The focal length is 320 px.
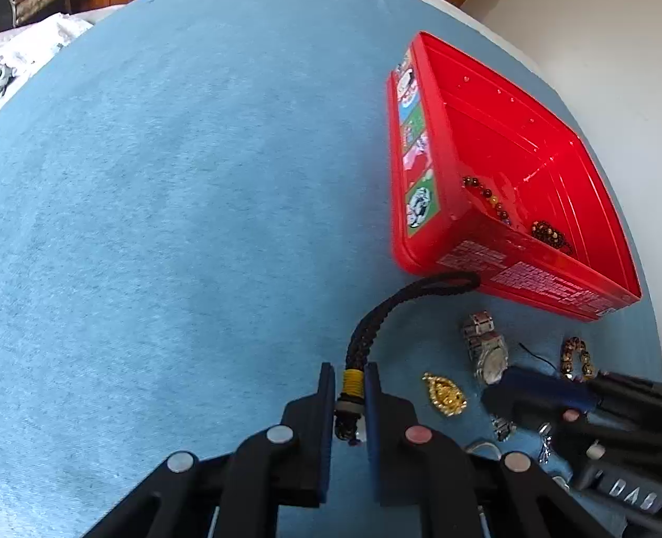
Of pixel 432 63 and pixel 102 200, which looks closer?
pixel 102 200

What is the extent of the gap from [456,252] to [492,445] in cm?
12.1

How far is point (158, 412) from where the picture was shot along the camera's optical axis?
0.375 feet

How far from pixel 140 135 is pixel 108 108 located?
50mm

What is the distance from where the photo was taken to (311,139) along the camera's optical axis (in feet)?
0.69

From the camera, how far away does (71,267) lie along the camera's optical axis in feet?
0.41

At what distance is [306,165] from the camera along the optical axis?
0.20 metres

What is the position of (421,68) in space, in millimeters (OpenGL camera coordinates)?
(66, 155, -205)

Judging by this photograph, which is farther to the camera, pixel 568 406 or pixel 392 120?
pixel 392 120

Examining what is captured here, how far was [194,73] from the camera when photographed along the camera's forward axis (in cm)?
20.9

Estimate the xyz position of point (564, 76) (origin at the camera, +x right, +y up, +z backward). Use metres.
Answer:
(0.804, 0.712, -0.758)

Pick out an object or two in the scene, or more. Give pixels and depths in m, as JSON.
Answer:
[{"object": "red box", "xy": [472, 266], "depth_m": 0.175}]

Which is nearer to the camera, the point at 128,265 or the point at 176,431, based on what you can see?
the point at 176,431

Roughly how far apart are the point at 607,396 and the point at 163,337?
0.754ft

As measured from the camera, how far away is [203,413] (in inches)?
4.78

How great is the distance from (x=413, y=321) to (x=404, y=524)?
114 millimetres

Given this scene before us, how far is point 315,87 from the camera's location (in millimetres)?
242

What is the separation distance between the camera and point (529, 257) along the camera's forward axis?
15.9cm
